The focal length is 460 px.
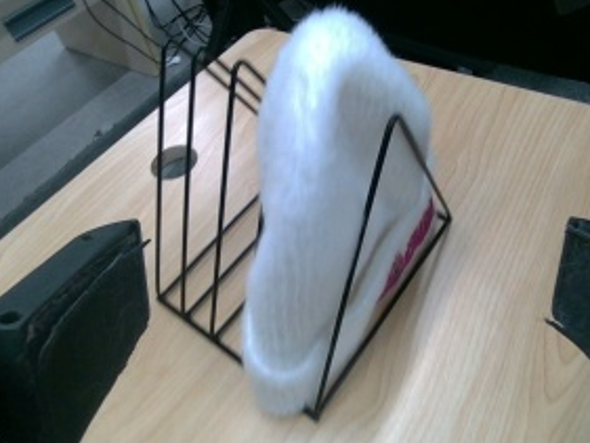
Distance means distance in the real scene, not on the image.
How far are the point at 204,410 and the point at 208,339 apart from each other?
0.166 ft

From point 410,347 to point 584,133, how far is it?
268mm

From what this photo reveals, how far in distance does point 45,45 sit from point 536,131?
2074 mm

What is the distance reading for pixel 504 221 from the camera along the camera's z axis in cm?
36.6

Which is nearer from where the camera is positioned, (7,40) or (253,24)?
(7,40)

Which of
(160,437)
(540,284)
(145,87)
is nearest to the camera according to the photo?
(160,437)

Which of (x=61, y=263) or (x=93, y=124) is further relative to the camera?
(x=93, y=124)

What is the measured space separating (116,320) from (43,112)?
5.916 feet

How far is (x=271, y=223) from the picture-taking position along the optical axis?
0.21 m

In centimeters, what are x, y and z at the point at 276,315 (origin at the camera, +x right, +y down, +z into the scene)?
(-0.9, 4.7, 22.9)

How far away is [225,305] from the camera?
1.172ft

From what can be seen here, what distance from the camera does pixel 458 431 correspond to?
279 mm

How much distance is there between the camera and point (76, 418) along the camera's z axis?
0.07 m

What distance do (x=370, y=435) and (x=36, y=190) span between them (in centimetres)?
137.5

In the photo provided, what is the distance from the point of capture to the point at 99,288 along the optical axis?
2.98 inches

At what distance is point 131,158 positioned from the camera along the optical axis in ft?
1.58

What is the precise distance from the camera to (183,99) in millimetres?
535

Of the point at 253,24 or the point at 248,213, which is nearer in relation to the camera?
the point at 248,213

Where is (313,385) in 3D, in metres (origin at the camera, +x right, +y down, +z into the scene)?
(0.011, 0.098, 0.274)

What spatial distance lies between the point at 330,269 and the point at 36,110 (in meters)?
1.74

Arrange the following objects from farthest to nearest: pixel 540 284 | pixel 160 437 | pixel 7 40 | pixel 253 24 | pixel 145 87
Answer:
1. pixel 145 87
2. pixel 253 24
3. pixel 7 40
4. pixel 540 284
5. pixel 160 437

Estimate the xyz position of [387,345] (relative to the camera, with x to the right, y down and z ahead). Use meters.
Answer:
(0.065, 0.086, 0.319)

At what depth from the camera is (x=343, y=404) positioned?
11.78 inches
